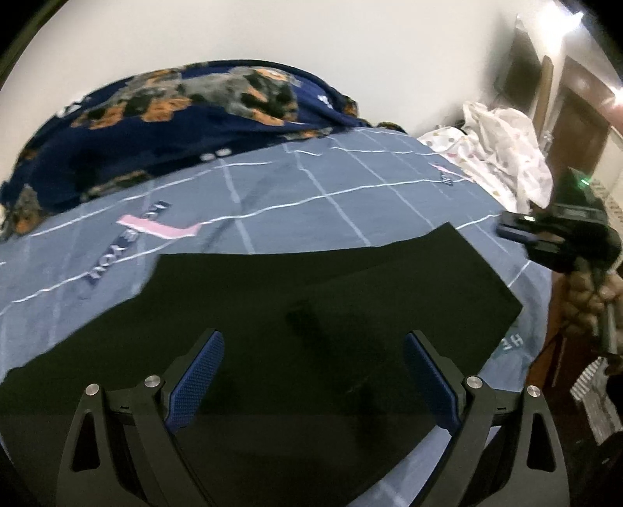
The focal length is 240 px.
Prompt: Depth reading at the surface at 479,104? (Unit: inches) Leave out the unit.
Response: 31

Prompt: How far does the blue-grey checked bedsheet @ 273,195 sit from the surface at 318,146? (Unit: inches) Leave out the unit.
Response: 7

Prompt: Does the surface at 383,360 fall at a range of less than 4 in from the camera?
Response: No.

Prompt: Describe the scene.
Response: A dark piece of cloth lies on a bed with a blue-grey sheet, between two gripper fingers. A navy patterned cloth is bunched up at the back, and a white cloth lies near the far edge. On the right, a hand holds a black device.

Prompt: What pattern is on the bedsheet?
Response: White grid lines on blue-grey

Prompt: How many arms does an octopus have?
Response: An octopus has eight arms.

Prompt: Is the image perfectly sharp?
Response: No, it looks somewhat soft and blurry, especially in the details.

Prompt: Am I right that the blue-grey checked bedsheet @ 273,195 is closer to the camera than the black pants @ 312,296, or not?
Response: No.

